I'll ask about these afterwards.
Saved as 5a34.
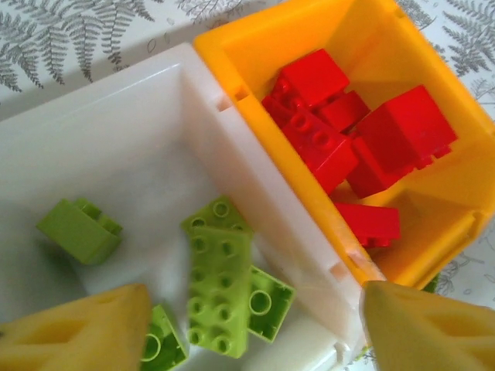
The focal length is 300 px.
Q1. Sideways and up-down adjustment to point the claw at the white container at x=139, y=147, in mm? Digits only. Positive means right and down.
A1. -68, -14

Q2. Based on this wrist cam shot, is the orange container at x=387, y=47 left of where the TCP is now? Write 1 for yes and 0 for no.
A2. 0

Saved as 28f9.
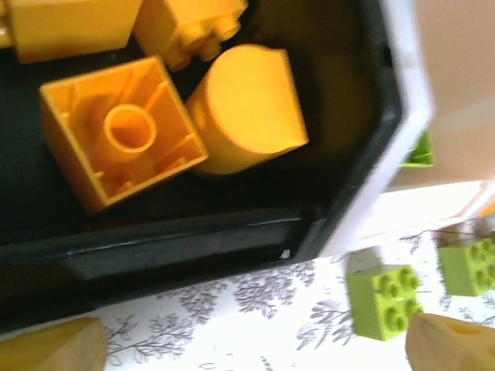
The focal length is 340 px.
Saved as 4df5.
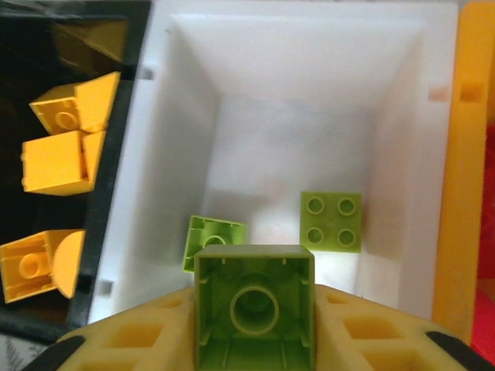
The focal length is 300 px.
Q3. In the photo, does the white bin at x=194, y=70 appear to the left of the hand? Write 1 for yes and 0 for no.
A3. 1

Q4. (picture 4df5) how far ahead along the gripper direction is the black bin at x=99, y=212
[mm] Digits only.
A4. 37

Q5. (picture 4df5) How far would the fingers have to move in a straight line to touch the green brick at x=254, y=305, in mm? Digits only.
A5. 8

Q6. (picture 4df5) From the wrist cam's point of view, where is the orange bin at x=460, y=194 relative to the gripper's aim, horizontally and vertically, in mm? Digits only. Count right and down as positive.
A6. +68, -28

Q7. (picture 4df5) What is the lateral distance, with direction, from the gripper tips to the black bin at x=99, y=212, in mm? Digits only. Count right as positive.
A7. -62

